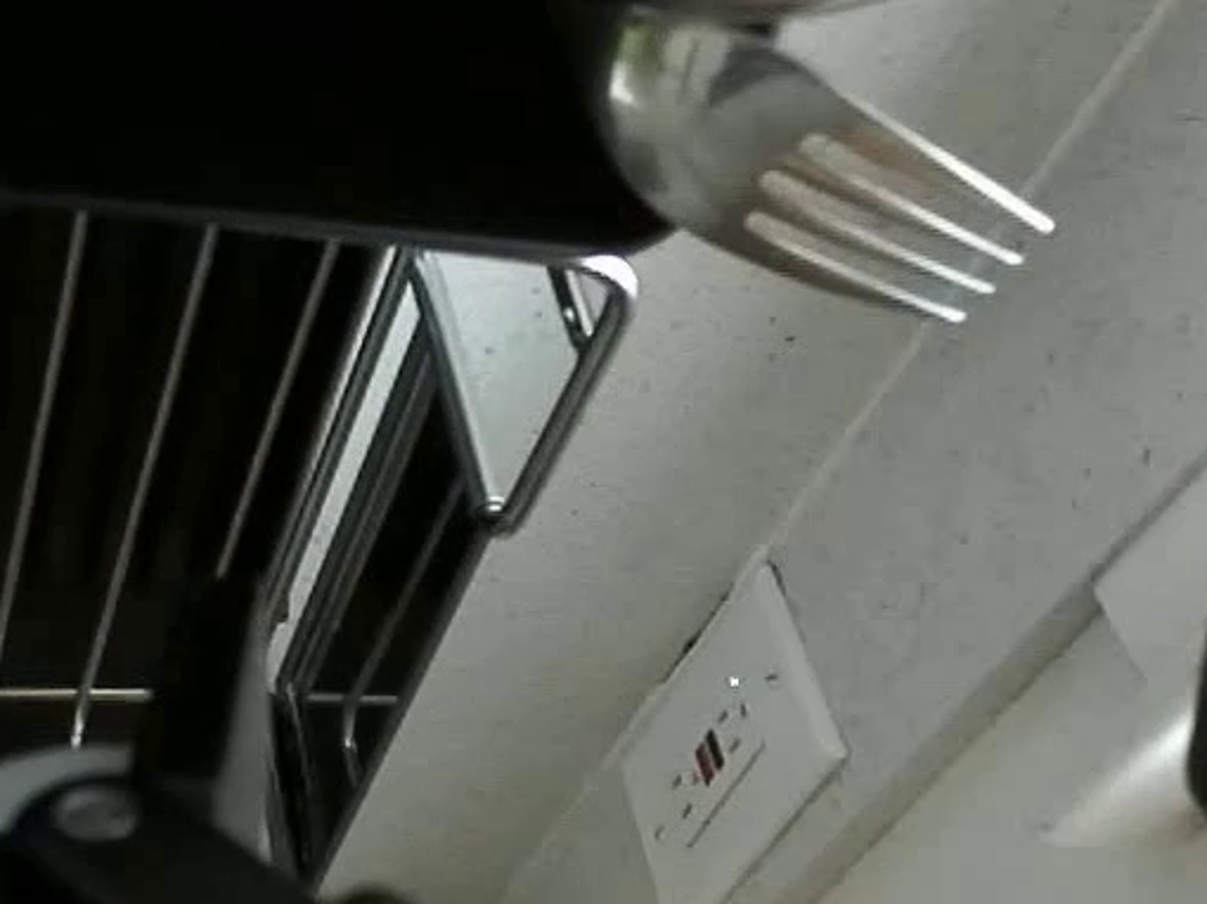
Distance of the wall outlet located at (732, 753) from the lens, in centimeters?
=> 60.0 centimeters
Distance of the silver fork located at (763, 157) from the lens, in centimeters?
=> 20.1 centimeters
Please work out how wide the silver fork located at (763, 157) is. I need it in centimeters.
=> 2.3 centimeters
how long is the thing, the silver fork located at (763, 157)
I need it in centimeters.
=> 5.4 centimeters
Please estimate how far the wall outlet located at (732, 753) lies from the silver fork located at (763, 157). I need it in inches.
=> 16.8 inches
